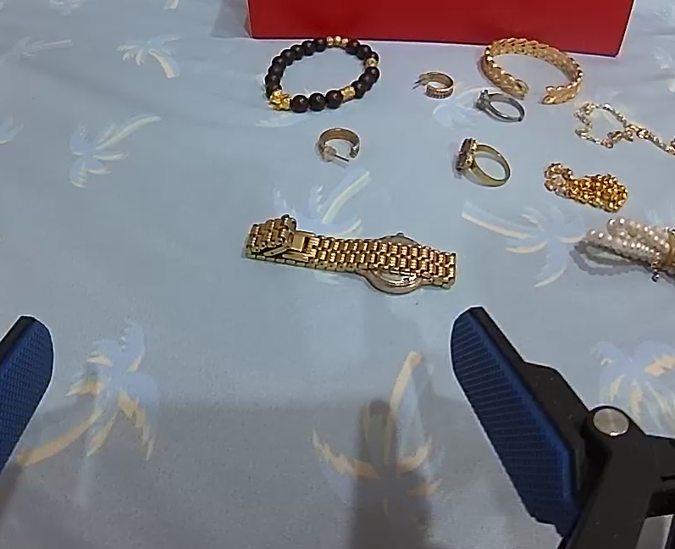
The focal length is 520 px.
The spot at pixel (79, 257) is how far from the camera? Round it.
Roughly 7 in from the viewpoint.
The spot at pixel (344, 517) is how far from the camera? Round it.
Roughly 5 in from the viewpoint.
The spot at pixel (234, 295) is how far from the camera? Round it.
Roughly 7 in from the viewpoint.
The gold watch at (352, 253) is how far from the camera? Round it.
Roughly 7 in from the viewpoint.
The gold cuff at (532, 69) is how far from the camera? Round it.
Roughly 11 in from the viewpoint.
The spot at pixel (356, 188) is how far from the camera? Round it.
Roughly 8 in from the viewpoint.
